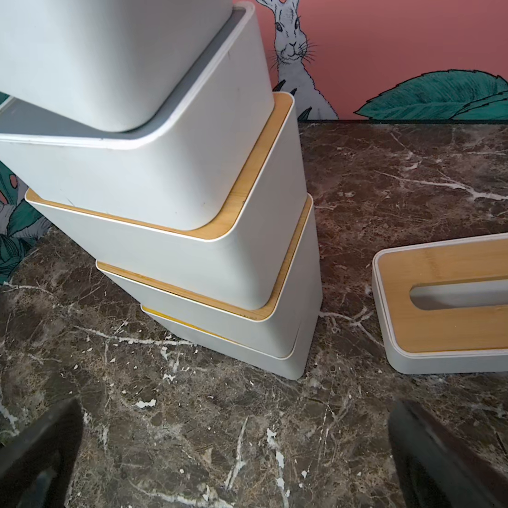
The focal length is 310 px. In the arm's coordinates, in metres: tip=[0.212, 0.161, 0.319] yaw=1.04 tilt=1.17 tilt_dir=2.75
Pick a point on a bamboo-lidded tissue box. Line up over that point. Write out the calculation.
Bamboo-lidded tissue box: pixel (486, 303)
Where the gripper would land: (322, 484)
Error right in the image ≈ 0.201 m
Error up in the image ≈ 0.145 m
Image right, in the arm's axes = (cos(yaw), sin(yaw)) = (cos(1.04), sin(1.04)) = (0.506, 0.862)
Image up, in the arm's axes = (-sin(yaw), cos(yaw)) = (-0.862, 0.506)
Move = error right * image right + error up * image up = 0.201 * (0.506, 0.862) + 0.145 * (-0.862, 0.506) = (-0.023, 0.247) m
Target = tip + move = (0.212, 0.161) + (-0.023, 0.247) = (0.189, 0.408) m
Distance to move = sqrt((-0.023)^2 + 0.247^2) = 0.248 m
Already lined up (within 0.02 m)? 0.248 >= 0.02, so no
